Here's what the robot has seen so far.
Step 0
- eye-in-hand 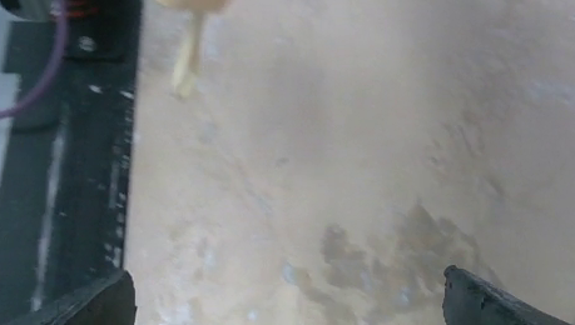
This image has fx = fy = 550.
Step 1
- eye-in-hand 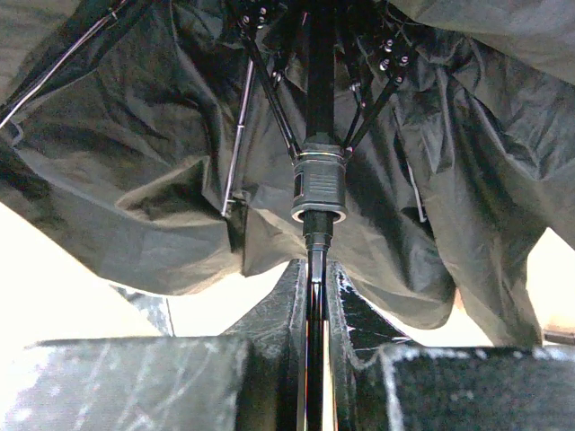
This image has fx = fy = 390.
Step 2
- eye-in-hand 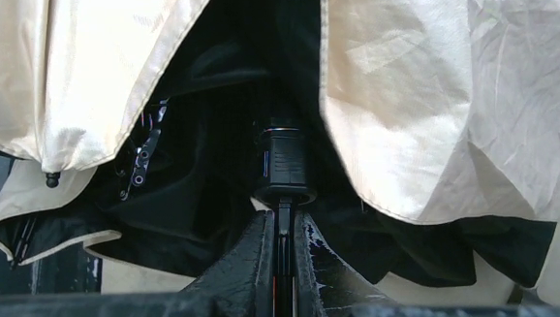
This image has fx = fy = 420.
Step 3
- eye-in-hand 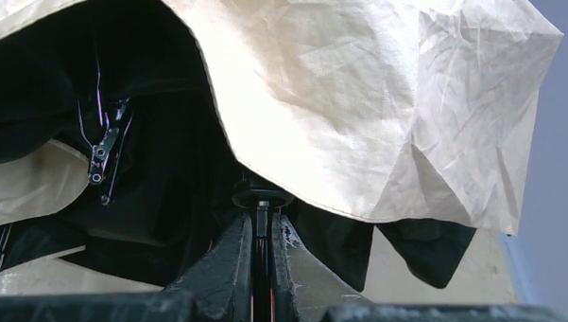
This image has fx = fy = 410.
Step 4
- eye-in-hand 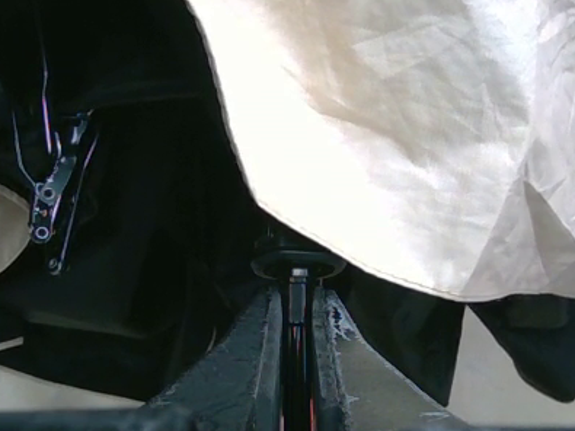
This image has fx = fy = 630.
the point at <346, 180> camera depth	5 inches
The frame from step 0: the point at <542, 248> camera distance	20 inches
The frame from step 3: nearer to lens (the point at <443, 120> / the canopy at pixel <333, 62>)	The canopy at pixel <333, 62>
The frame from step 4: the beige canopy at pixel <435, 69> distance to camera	5 inches
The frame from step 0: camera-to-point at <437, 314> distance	18 inches
